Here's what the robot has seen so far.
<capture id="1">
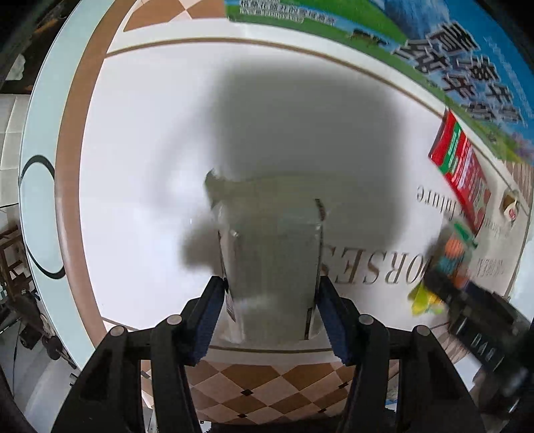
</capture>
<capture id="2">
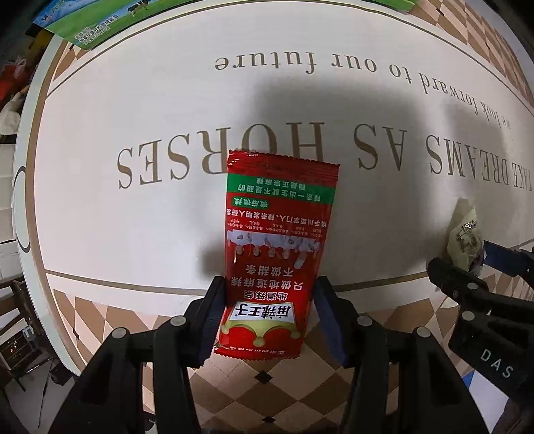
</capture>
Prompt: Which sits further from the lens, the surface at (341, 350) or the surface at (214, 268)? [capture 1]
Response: the surface at (214, 268)

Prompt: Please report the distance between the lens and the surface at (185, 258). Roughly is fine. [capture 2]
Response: approximately 0.14 m

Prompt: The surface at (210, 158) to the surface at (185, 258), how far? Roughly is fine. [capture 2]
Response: approximately 0.07 m

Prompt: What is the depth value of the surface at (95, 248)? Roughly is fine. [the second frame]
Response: approximately 0.14 m

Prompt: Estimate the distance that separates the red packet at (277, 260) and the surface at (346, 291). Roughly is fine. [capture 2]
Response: approximately 0.06 m

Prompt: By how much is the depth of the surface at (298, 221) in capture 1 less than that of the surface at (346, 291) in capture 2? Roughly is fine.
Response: 0.04 m

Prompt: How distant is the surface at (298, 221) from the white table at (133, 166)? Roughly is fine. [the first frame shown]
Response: approximately 0.12 m

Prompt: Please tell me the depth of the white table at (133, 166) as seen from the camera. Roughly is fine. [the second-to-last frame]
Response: approximately 0.12 m

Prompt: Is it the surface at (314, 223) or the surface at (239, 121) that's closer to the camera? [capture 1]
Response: the surface at (314, 223)

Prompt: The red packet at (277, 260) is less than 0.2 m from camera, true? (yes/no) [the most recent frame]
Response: yes

